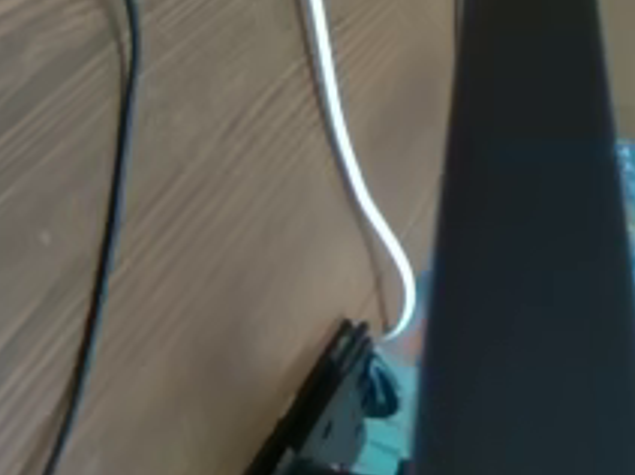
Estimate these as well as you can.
Report the depth value at the surface at (329, 248).
Looks like 28.1 inches.
At what distance from the camera does the surface at (383, 431) appear?
29.5 inches or so.
Can you tell if the surface at (299, 410) is more than 40 inches away from the camera? Return a boolean.
false
Farther one, the surface at (275, 416) or the surface at (600, 136)?
the surface at (275, 416)
need distance the surface at (287, 199) to the surface at (600, 136)
The distance is about 22.2 inches.
Estimate the camera's range to the surface at (275, 269).
Depth: 25.5 inches.
how far is it the surface at (329, 248) to the surface at (383, 431)
It's about 5.8 inches.
Is the surface at (287, 199) in excess of 50 inches from the lens? Return a boolean.
false
